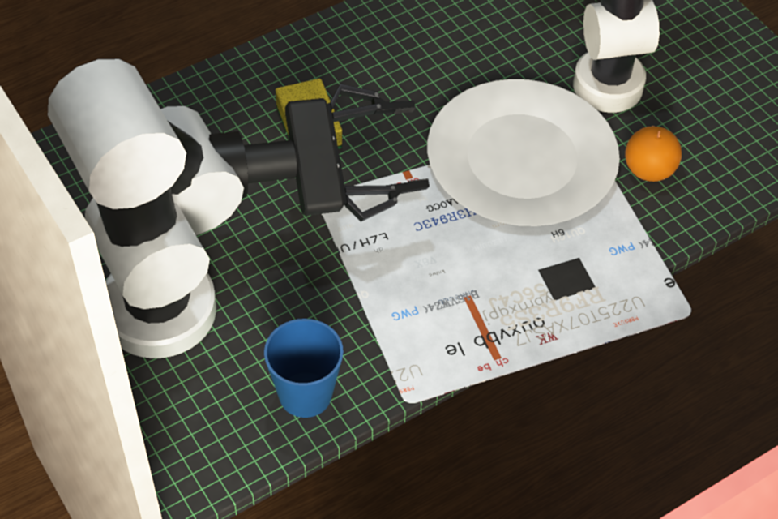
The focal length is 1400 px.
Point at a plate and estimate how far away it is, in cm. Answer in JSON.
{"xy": [523, 152], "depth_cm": 185.5}
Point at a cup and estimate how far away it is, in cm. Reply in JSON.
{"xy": [303, 363], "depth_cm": 163.8}
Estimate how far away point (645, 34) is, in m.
1.813
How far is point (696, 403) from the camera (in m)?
2.531
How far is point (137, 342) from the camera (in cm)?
163.4
